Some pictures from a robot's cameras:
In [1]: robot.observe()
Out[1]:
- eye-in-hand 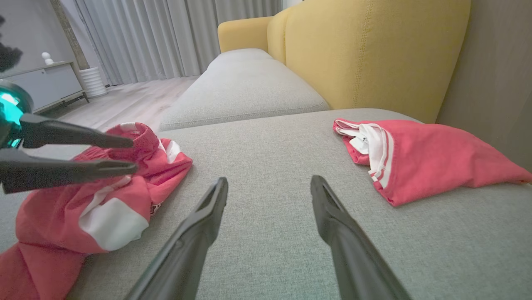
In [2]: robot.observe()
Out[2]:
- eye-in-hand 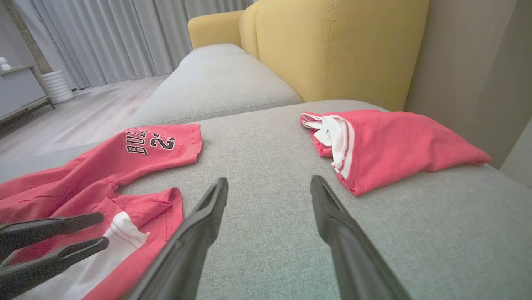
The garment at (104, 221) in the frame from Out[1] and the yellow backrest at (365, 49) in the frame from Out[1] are 0.6 m apart.
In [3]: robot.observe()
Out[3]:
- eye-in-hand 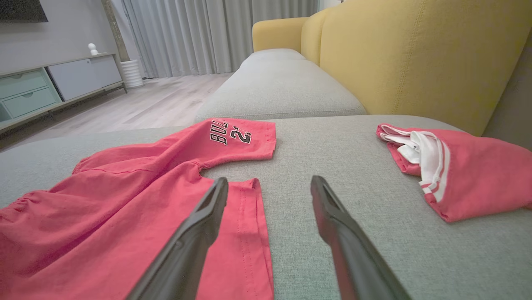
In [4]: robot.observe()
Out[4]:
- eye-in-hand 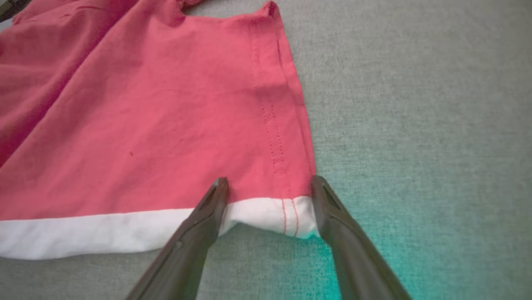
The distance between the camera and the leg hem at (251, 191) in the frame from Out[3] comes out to 0.2 m.
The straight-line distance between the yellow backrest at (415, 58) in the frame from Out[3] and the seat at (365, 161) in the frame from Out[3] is 0.4 m.
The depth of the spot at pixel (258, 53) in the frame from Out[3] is 2.2 m.
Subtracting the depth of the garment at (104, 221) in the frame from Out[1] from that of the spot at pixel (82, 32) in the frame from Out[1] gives 2.7 m.
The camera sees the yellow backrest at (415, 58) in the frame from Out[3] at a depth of 0.5 m.
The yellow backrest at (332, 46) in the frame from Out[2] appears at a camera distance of 0.5 m.
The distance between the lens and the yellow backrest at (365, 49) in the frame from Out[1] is 0.5 m.
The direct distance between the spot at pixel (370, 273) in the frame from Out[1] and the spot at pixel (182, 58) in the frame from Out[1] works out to 4.0 m.
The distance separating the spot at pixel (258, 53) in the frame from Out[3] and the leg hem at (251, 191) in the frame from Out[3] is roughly 2.3 m.
